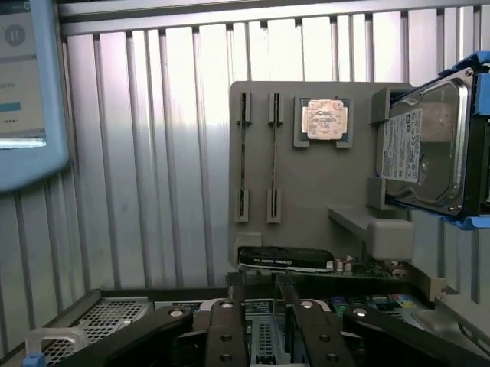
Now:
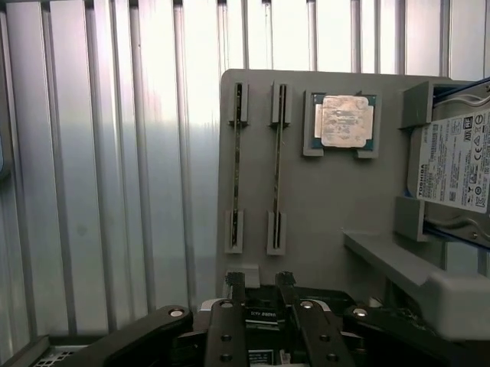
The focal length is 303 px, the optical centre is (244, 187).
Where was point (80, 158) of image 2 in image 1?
[122, 152]
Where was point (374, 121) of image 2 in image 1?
[348, 119]
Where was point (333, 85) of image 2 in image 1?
[316, 91]
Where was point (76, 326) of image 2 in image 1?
[121, 282]
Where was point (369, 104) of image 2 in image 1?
[344, 106]
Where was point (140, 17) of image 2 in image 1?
[167, 42]
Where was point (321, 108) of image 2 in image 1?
[307, 109]
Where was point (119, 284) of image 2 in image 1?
[153, 249]
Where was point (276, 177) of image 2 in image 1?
[273, 163]
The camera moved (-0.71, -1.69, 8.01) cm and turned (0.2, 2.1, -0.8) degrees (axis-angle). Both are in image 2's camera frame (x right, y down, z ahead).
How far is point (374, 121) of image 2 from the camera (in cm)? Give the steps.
Match in image 1: (348, 119)
Lens distortion: small
With the camera's turn undone = (348, 119) rotated by (-0.2, -2.1, 0.8) degrees = (337, 122)
Shift in x = 337 - 374 = -37 px
Pixels from centre = 337 - 244 = 93 px
Depth = (focal length · move right - pixels from centre · move ahead) / shift = (303 · (-0.71) - 93 · 8.01) / (-37) = (-215.13 - 744.93) / (-37) = -960.06 / (-37) = 25.9 cm
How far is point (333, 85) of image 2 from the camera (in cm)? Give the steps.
Match in image 1: (316, 91)
Lens distortion: small
With the camera's turn undone = (316, 91) rotated by (-0.2, -2.1, 0.8) degrees = (306, 94)
Shift in x = 306 - 333 = -27 px
Pixels from centre = 306 - 244 = 62 px
Depth = (focal length · move right - pixels from centre · move ahead) / shift = (303 · (-0.71) - 62 · 8.01) / (-27) = (-215.13 - 496.62) / (-27) = -711.75 / (-27) = 26.4 cm
